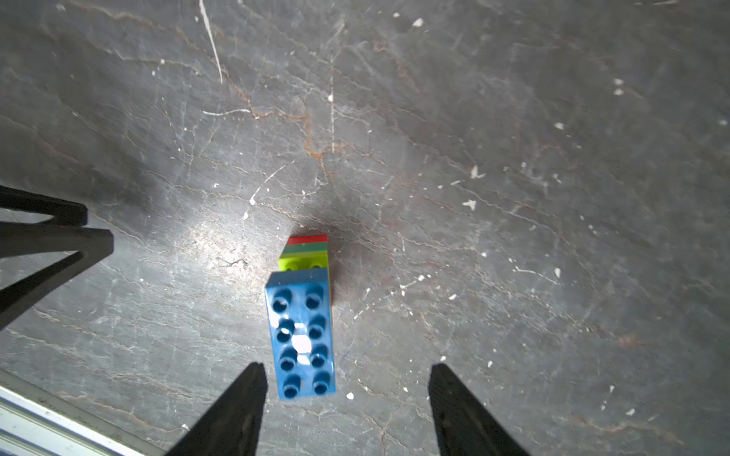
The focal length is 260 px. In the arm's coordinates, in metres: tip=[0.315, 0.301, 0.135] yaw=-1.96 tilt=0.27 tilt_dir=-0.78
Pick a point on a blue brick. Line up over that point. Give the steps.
Blue brick: pixel (297, 290)
Where the gripper would land: (339, 258)
Offset right in the image ≈ -0.024 m
Offset up in the image ≈ 0.013 m (measured in the arm's xy plane; from this camera angle, the point appears below the landing spot)
Image right, in the arm's axes = (cos(yaw), sin(yaw)) = (cos(-1.96), sin(-1.96)) = (-0.379, -0.925)
Image up, in the arm's axes = (-sin(yaw), cos(yaw)) = (0.925, -0.379)
Move = offset right × image right + offset up × image up = -0.024 × (-0.379, -0.925) + 0.013 × (0.925, -0.379) = (0.021, 0.017) m
New position = tip + move = (0.315, 0.301) + (0.021, 0.017) = (0.336, 0.318) m
Length of the move = √(0.021² + 0.017²) = 0.027 m
Lined up before moving (within 0.02 m)? 0.027 ≥ 0.02, so no
